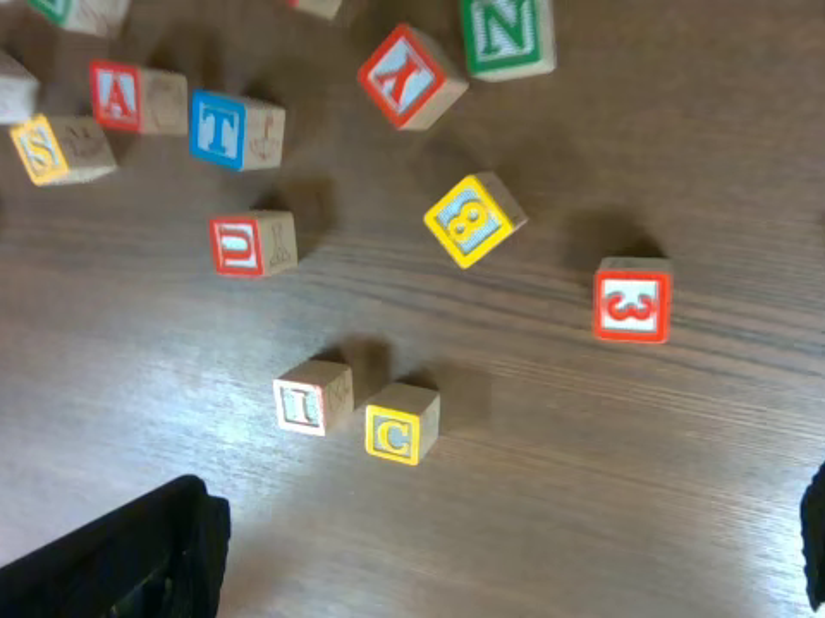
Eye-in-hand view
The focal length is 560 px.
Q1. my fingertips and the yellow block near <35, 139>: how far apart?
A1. 34.2cm

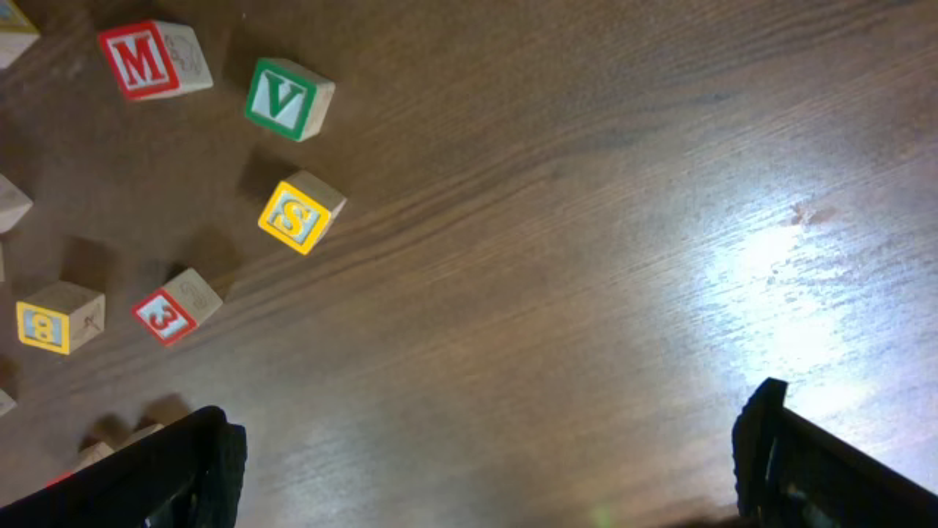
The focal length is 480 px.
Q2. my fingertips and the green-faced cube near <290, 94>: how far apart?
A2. 19.5cm

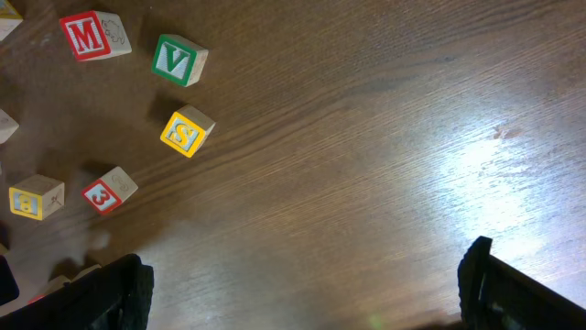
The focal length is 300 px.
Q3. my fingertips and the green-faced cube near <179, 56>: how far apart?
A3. 19.5cm

